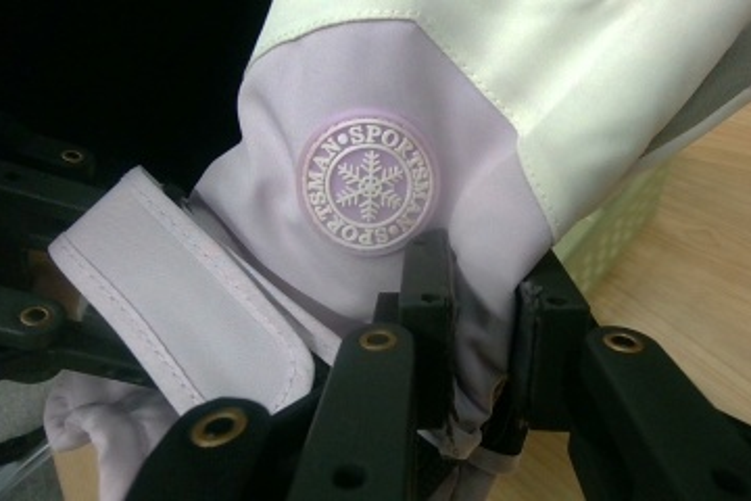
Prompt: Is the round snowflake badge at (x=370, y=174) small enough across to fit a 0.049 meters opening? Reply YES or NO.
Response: YES

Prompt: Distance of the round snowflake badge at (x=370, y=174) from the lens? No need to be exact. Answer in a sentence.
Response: The round snowflake badge at (x=370, y=174) is at a depth of 9 centimeters.

